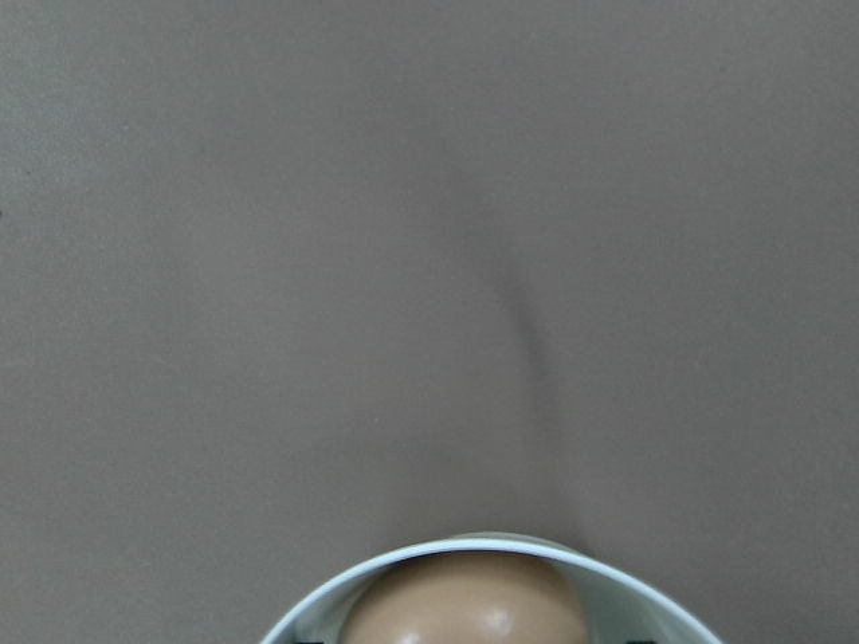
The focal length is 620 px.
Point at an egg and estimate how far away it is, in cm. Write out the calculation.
Position in the image: (473, 596)
Edge pixels: (360, 597), (576, 597)
Span in the image = 576 - 360 = 216 px
Physical span ≈ 5.2 cm
Distance from the camera = focal length · physical span / span in the image = 620 · 5.2 / 216 = 14.9 cm
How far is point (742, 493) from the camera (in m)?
0.160
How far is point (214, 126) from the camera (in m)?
0.181
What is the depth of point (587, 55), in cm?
16.7
